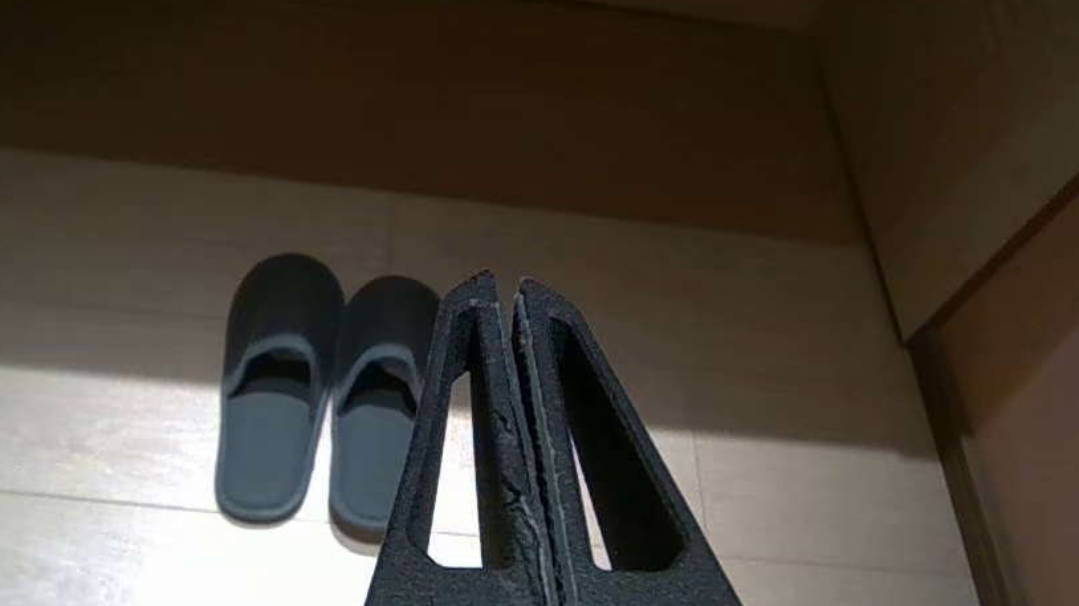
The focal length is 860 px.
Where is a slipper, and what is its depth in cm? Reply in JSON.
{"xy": [286, 304], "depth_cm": 78.3}
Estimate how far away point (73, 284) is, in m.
0.83
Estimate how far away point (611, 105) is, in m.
1.06
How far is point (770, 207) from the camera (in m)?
1.00
